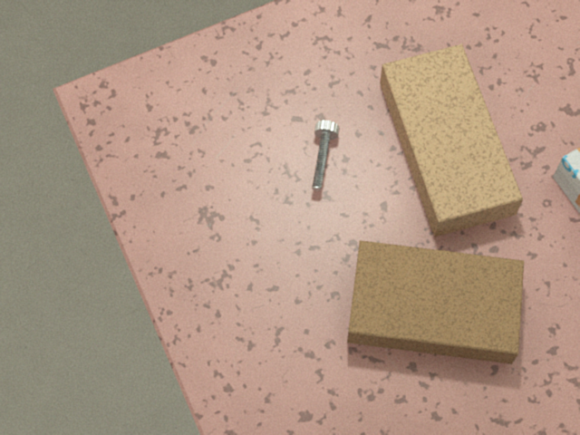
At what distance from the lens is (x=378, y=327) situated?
58.2cm

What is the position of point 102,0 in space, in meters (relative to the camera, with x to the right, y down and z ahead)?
(-0.271, -0.315, 1.597)

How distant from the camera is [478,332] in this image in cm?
58.0

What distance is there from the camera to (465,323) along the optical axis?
0.582 metres

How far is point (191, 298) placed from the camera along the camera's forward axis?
0.612 metres

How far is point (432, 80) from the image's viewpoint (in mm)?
635

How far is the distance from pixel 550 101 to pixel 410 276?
14.9 cm

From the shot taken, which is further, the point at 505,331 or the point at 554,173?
the point at 554,173

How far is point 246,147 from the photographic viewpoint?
2.123 ft

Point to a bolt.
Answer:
(324,135)

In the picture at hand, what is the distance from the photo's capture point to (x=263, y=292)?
61.3cm

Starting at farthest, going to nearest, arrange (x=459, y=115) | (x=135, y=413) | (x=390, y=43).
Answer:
(x=135, y=413)
(x=390, y=43)
(x=459, y=115)

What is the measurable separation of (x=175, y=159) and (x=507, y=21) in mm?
221

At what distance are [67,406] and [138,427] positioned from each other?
0.093m

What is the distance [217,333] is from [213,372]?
0.073 ft

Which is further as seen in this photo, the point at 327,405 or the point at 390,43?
the point at 390,43

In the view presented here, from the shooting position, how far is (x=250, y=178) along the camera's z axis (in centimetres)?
63.9

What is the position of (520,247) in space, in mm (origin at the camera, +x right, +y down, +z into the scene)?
(130, 17, 621)
